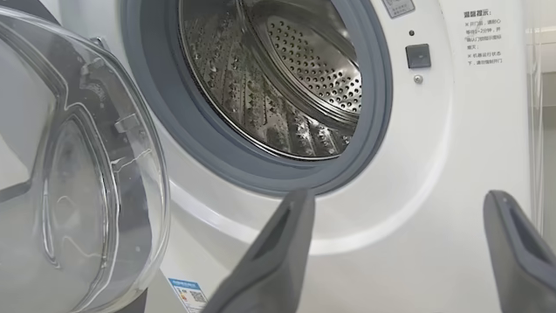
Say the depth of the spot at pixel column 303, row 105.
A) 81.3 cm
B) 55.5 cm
A)

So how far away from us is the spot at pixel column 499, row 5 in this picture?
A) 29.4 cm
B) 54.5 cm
A)

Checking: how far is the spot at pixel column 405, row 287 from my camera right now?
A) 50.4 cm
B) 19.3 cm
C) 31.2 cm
A)

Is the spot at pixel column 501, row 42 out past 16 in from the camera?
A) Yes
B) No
B)

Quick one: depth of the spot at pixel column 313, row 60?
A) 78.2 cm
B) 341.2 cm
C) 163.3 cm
A)

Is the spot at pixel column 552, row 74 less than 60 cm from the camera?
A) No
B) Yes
A)

